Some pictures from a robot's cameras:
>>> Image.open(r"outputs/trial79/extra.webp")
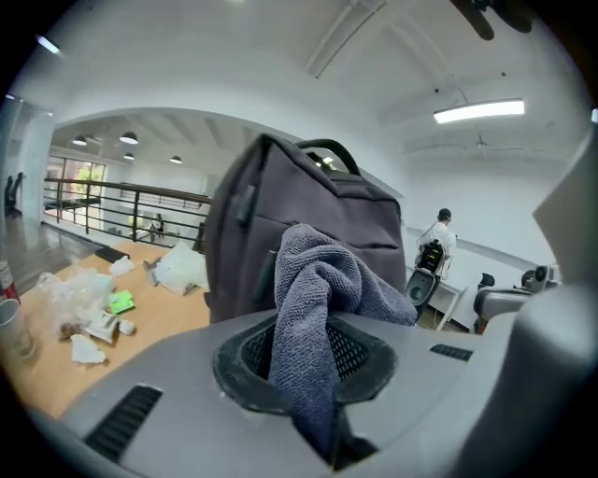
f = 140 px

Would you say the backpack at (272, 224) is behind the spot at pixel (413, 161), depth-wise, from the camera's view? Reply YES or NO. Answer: NO
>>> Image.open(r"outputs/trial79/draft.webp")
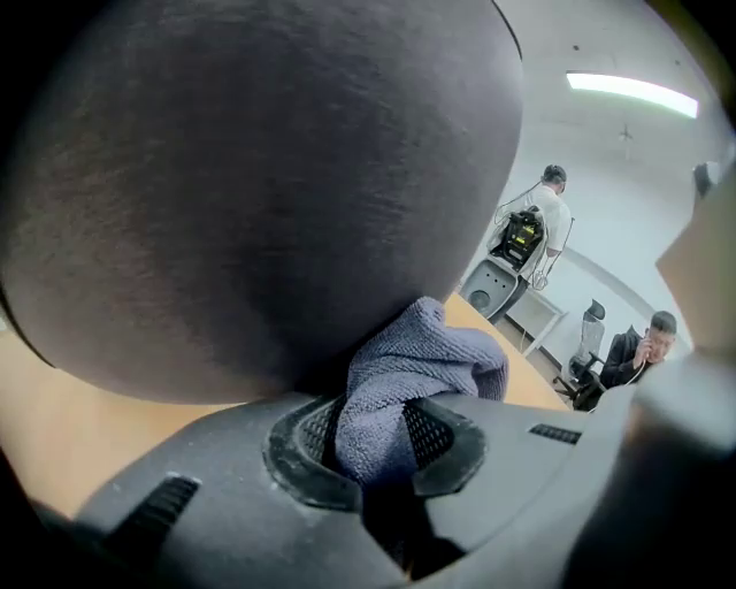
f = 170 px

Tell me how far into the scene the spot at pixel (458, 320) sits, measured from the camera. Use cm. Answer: 34.2
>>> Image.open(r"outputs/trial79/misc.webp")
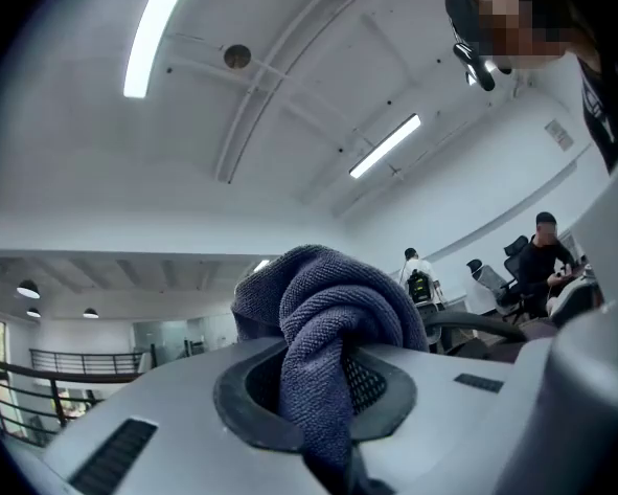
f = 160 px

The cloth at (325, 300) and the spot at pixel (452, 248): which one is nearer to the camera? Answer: cloth at (325, 300)
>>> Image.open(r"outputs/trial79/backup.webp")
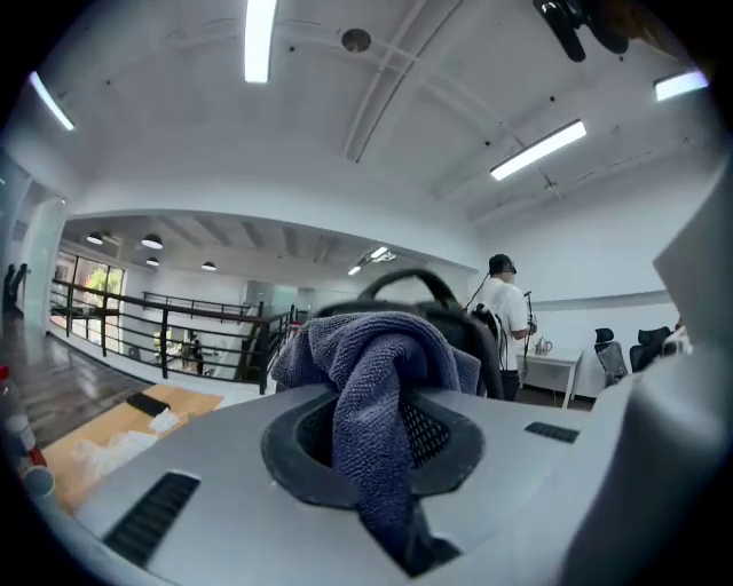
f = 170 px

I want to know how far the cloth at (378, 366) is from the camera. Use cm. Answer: 8.1
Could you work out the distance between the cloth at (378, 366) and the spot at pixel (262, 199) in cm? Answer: 246.3
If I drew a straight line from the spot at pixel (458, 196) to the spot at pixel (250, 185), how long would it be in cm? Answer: 325.1
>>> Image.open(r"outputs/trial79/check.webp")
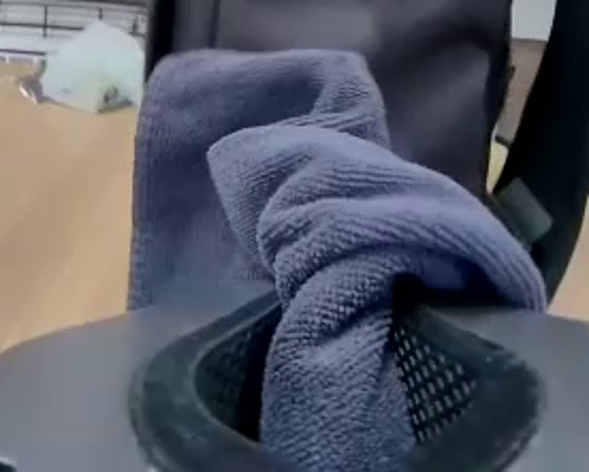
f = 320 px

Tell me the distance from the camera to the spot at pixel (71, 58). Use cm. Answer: 37.2
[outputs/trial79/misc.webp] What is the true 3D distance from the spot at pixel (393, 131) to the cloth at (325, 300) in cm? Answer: 246.9
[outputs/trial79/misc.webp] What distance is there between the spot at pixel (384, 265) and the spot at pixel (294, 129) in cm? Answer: 301.3
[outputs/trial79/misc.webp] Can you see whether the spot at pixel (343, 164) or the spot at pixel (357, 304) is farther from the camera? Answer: spot at pixel (343, 164)
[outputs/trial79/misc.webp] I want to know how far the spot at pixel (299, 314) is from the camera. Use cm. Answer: 7.7
